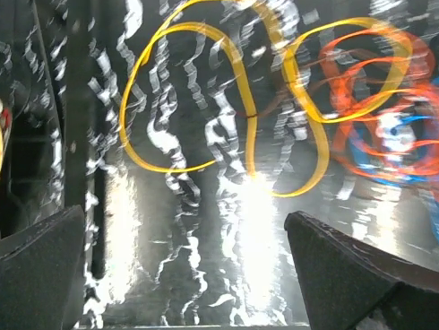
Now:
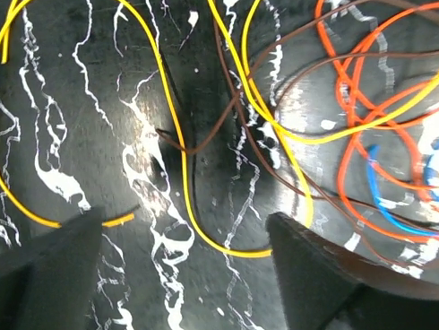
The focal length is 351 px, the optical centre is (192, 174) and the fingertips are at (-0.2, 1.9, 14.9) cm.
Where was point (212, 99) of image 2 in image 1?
[269, 94]
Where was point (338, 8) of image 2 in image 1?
[340, 53]
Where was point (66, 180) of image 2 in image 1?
[170, 138]
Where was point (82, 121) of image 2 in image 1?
[188, 101]
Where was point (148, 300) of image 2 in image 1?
[211, 230]
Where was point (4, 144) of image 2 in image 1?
[130, 113]
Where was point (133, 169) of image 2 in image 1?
[215, 135]
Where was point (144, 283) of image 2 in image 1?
[210, 216]
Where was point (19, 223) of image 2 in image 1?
[128, 166]
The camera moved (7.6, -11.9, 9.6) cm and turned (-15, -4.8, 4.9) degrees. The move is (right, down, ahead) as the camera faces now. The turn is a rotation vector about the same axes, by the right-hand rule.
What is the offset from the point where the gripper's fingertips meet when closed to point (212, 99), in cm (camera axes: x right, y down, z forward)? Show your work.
Match in image 1: (269, 94)
Lens distortion: small
Without the rotation = (269, 94) rotated by (15, 4.8, -4.9) degrees = (298, -23)
Shift in y = -23 - 99 = -122 px
Pixels from centre = -23 - 174 = -197 px
Depth = (focal length * move down - pixels from centre * move ahead) / shift = (351 * (-11.9) - (-197) * 9.6) / (-122) = (-4176.9 - (-1891.2)) / (-122) = -2285.7 / (-122) = 18.7 cm
Right of the camera = (x - centre x) * depth / focal length = (212 - 192) * 18.7 / 351 = 1.1 cm
Down from the camera = (y - centre y) * depth / focal length = (99 - 174) * 18.7 / 351 = -4.0 cm
From the fingertips = (right, down, depth) - fingertips = (1.1, -4.0, 18.7) - (-0.2, 1.9, 14.9) = (1.3, -5.9, 3.8) cm
If I closed now, would that point be between the fingertips? no
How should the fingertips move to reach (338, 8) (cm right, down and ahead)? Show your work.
Match in image 1: (340, 53)
Lens distortion: small
Without the rotation = (340, 53) rotated by (15, 4.8, -4.9) degrees = (384, -88)
Shift in y = -88 - 8 = -96 px
Pixels from centre = -88 - 174 = -262 px
Depth = (focal length * move down - pixels from centre * move ahead) / shift = (351 * (-11.9) - (-262) * 9.6) / (-96) = (-4176.9 - (-2515.2)) / (-96) = -1661.7 / (-96) = 17.3 cm
Right of the camera ~ 7.3 cm
Down from the camera ~ -8.3 cm
From the fingertips = (right, down, depth) - fingertips = (7.3, -8.3, 17.3) - (-0.2, 1.9, 14.9) = (7.5, -10.2, 2.4) cm
If I closed now, would that point be between the fingertips? no
